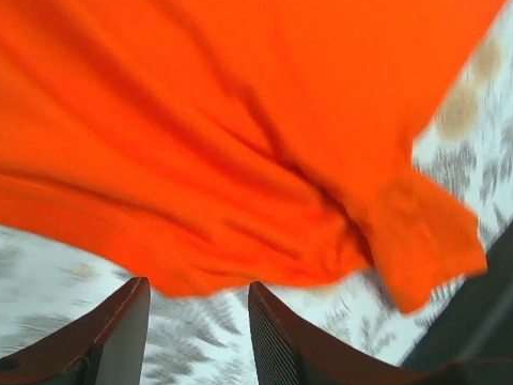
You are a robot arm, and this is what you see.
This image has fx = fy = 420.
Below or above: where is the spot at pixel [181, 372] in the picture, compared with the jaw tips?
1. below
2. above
1. below
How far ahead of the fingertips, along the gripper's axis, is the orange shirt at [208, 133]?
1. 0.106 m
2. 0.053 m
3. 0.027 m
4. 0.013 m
1. 0.106 m
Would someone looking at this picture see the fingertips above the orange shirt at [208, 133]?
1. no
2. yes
1. no
